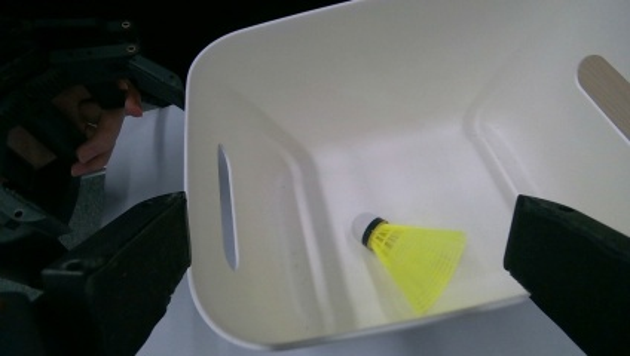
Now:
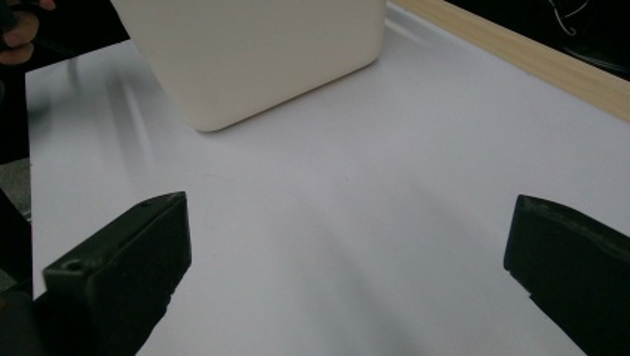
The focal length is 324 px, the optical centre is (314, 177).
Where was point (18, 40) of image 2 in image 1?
[94, 153]
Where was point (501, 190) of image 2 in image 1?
out of view
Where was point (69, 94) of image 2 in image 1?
[150, 173]
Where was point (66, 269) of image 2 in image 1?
on the gripper
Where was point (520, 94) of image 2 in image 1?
out of view
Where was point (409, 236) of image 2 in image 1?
out of view
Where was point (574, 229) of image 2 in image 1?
on the gripper
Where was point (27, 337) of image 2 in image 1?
on the gripper
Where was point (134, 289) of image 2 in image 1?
on the gripper
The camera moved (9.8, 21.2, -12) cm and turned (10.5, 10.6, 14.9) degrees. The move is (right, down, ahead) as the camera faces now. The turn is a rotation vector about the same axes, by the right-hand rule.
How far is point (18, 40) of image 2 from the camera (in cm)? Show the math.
Match in image 1: (94, 153)
Lens distortion: small
Corrected for the turn = (94, 153) rotated by (-10.5, -10.6, -14.9) degrees = (-3, 290)
Parallax in y = 290 − 40 = 250 px
Pixels from centre = 290 − 177 = 113 px
Depth = (focal length × move down − pixels from centre × move ahead) ÷ parallax = (324 × 21.2 − 113 × (-12)) ÷ 250 = (6868.8 − (-1356)) ÷ 250 = 8224.8 ÷ 250 = 32.9 cm
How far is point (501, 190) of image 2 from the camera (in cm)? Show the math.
Match in image 1: out of view, so can't triangulate
Estimated depth ≈ 26.0 cm
